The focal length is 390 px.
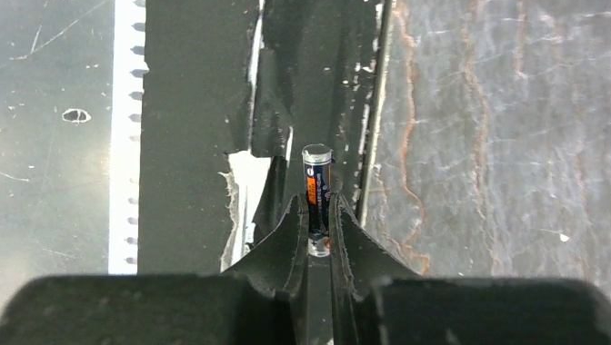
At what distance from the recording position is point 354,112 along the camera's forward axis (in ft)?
0.671

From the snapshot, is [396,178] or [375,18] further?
[396,178]

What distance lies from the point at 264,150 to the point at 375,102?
0.207 feet

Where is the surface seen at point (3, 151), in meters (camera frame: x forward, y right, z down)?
(0.195, -0.146, -0.011)

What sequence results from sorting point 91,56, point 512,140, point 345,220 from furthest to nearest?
point 512,140, point 91,56, point 345,220

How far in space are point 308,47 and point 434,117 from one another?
0.077m

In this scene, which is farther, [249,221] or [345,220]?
[249,221]

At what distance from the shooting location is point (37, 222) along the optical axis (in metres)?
0.205

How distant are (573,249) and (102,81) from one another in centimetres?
27.9

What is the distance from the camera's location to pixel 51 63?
188mm

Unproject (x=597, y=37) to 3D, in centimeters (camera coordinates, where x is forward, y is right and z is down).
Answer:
(20.3, 16.1, -7.4)

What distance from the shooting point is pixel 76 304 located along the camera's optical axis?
1.32 inches

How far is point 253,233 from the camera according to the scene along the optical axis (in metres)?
0.212

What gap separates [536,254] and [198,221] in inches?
7.77

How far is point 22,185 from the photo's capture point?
200 millimetres

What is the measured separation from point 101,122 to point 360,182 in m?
0.135

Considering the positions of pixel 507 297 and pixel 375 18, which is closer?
pixel 507 297

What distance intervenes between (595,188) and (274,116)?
19.3 centimetres

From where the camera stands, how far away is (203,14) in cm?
18.6

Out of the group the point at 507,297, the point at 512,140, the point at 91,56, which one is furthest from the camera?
the point at 512,140

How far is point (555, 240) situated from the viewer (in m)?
0.229

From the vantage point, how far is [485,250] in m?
0.228

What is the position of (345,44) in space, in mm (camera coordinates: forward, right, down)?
(196, 21, -65)
